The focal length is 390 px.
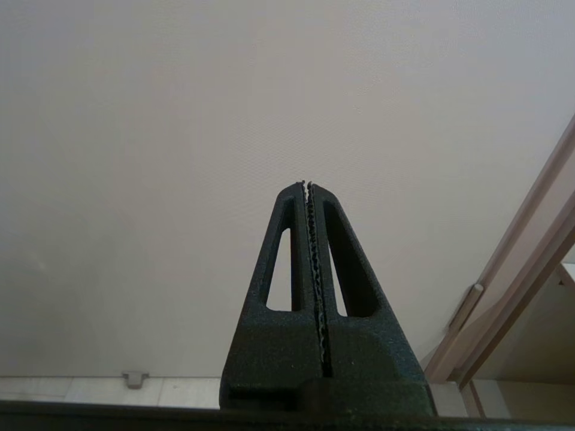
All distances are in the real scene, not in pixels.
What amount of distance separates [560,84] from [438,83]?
126 millimetres

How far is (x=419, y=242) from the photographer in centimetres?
55.3

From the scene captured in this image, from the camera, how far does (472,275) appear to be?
0.602 metres

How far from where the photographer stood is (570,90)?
41.6 centimetres

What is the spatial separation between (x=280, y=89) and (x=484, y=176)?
27.5 centimetres

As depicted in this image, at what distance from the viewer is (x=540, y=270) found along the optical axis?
22.68 inches

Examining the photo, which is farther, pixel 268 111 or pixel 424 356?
pixel 424 356

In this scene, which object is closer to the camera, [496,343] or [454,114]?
[454,114]

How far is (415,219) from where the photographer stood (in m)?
0.526

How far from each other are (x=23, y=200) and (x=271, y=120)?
341 millimetres

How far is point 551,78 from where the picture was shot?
40.7 centimetres

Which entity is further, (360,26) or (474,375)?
(474,375)

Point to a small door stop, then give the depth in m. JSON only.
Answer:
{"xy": [135, 378], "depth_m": 0.757}

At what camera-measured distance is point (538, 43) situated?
385mm

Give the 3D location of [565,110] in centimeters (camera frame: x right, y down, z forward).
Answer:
(30.0, -11.4, 43.0)

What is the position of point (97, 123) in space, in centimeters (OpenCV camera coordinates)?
(-21.2, -10.3, 42.1)

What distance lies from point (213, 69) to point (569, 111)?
384mm

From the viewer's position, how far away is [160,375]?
77.5 cm
